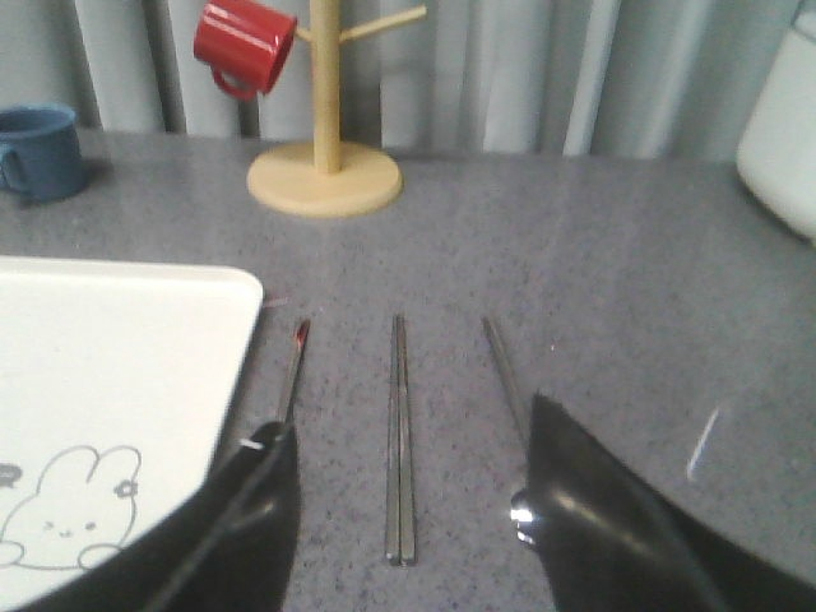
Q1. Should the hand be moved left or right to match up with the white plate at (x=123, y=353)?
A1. Left

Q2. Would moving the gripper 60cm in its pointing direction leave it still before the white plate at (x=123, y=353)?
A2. No

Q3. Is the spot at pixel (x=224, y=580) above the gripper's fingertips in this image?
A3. No

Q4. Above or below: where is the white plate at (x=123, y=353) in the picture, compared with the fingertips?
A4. Above

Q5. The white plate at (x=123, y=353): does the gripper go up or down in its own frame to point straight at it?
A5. Down

